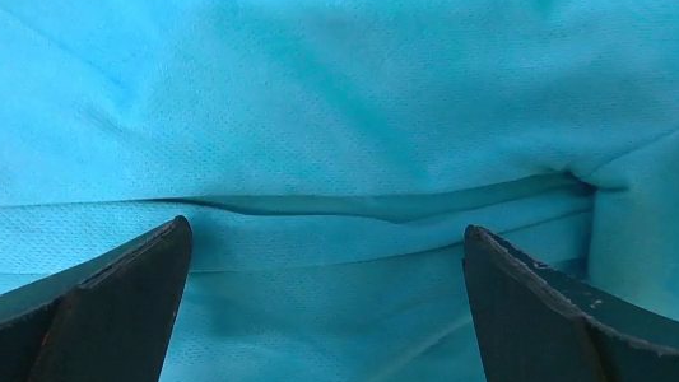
1. Check the distance from my fingertips to the teal cloth located at (344, 64). Use centimeters.
5.2 cm.
